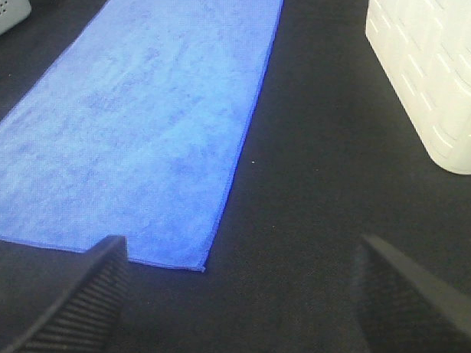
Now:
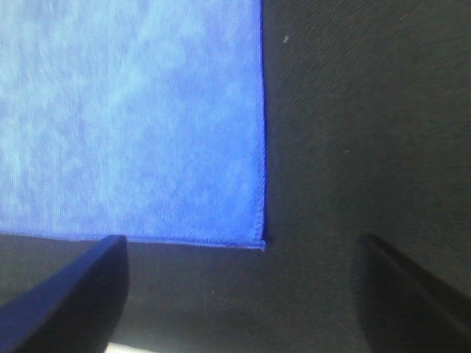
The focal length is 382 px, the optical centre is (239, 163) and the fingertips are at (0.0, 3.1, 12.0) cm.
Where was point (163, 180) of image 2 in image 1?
[140, 218]
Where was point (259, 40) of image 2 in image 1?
[237, 157]
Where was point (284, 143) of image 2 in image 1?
[234, 215]
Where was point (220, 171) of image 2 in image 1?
[186, 220]
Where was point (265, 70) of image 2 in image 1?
[236, 173]
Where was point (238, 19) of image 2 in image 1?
[229, 145]
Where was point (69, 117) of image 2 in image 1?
[83, 165]
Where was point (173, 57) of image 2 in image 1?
[180, 151]
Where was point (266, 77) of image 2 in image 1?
[236, 176]
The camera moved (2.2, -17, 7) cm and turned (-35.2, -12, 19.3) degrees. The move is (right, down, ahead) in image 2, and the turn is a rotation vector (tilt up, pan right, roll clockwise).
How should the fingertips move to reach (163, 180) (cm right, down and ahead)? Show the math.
In image 1: (140, 218)
Lens distortion: small
Corrected for the turn = (140, 218) rotated by (35.2, 12, -19.3) degrees = (201, -6)
Disparity in y = -6 - 180 = -186 px
Pixels from centre = -6 - 163 = -169 px
Depth = (focal length × move down - pixels from centre × move ahead) / disparity = (382 × (-17) - (-169) × 7) / (-186) = (-6494 - (-1183)) / (-186) = -5311 / (-186) = 28.6 cm
Right of the camera = (x - centre x) × depth / focal length = (163 - 239) × 28.6 / 382 = -5.7 cm
Down from the camera = (y - centre y) × depth / focal length = (180 - 163) × 28.6 / 382 = 1.3 cm
Offset = (right, down, depth) - fingertips = (-5.7, 1.3, 28.6) - (0.0, 3.1, 12.0) = (-5.7, -1.8, 16.6) cm
If I closed now, would that point be between the fingertips? no
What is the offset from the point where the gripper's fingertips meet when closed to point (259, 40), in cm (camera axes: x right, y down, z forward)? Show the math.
In image 1: (237, 157)
Lens distortion: small
Corrected for the turn = (237, 157) rotated by (35.2, 12, -19.3) degrees = (278, -129)
Disparity in y = -129 - 40 = -169 px
Pixels from centre = -129 - 163 = -292 px
Depth = (focal length × move down - pixels from centre × move ahead) / disparity = (382 × (-17) - (-292) × 7) / (-169) = (-6494 - (-2044)) / (-169) = -4450 / (-169) = 26.3 cm
Right of the camera = (x - centre x) × depth / focal length = (259 - 239) × 26.3 / 382 = 1.4 cm
Down from the camera = (y - centre y) × depth / focal length = (40 - 163) × 26.3 / 382 = -8.5 cm
Offset = (right, down, depth) - fingertips = (1.4, -8.5, 26.3) - (0.0, 3.1, 12.0) = (1.4, -11.6, 14.3) cm
If I closed now, would that point be between the fingertips? no
